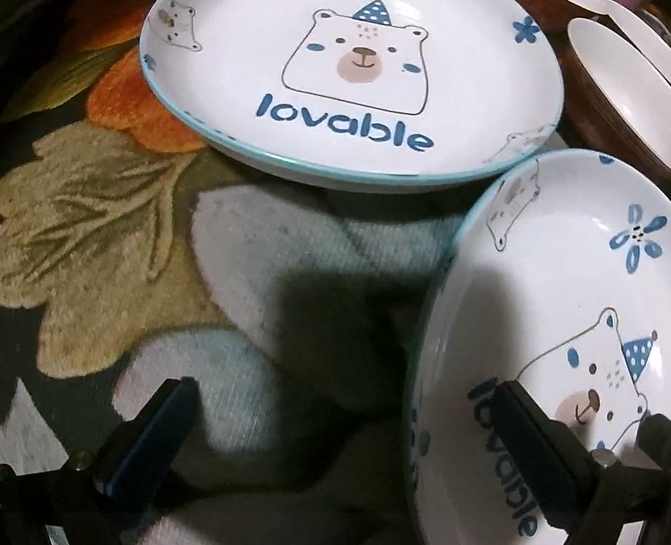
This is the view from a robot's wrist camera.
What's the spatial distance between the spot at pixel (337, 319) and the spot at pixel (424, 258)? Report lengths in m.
About 0.04 m, straight-line.
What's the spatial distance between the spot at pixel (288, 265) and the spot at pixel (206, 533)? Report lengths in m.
About 0.10 m, straight-line.
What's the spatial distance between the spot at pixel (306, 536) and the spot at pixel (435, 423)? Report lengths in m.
About 0.06 m, straight-line.
